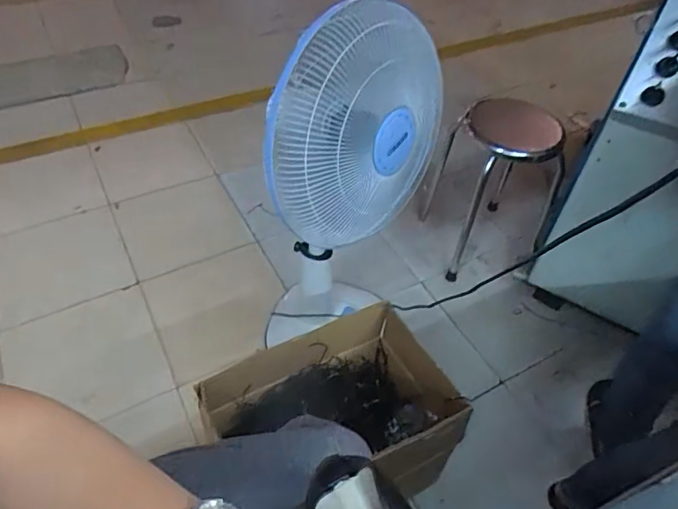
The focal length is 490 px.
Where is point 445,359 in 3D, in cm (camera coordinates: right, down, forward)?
(31.8, 31.4, 147.6)

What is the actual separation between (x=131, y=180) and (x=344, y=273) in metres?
0.930

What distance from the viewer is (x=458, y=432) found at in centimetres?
95.9

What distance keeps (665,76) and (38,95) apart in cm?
254.2

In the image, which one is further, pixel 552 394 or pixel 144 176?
pixel 144 176

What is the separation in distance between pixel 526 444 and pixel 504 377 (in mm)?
196

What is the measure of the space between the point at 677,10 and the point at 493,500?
3.929 ft

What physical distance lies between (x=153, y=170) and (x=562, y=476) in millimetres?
1744

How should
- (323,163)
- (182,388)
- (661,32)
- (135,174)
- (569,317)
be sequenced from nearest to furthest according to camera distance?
1. (323,163)
2. (661,32)
3. (182,388)
4. (569,317)
5. (135,174)

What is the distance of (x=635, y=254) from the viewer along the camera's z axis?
1.287 metres

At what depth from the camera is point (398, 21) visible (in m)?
0.806

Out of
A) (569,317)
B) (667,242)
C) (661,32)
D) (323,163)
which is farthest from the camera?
(569,317)

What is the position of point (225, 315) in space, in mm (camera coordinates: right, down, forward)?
(-362, 194, 1575)

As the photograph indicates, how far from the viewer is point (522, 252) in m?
1.735

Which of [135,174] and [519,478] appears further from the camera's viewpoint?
[135,174]

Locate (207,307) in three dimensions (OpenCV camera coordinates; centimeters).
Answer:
(-42.2, 16.9, 158.8)

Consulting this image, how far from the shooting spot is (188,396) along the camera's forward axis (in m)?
1.360

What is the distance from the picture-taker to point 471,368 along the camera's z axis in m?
1.447

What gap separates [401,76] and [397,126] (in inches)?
3.93

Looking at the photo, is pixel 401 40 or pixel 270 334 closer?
pixel 401 40

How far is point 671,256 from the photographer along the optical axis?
122.3cm

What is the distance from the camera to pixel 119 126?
230.4 cm

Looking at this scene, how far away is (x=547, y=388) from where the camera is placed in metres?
1.409
